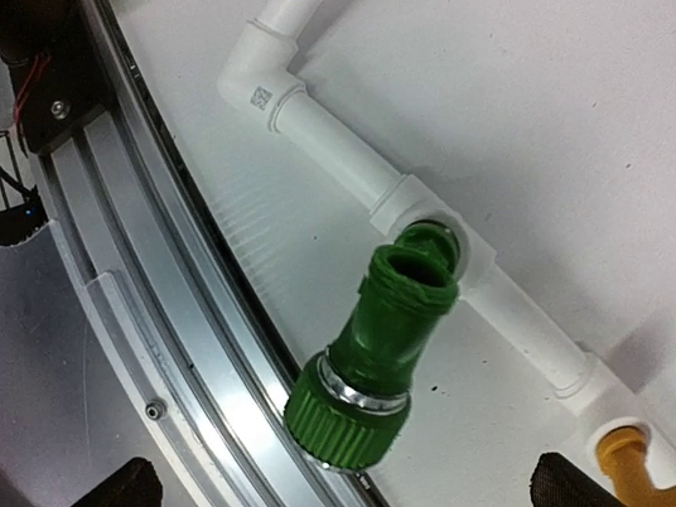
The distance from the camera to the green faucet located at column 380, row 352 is 4.8 inches.
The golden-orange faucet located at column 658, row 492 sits 5.0 inches from the camera.
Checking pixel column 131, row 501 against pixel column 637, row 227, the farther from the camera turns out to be pixel column 637, row 227.
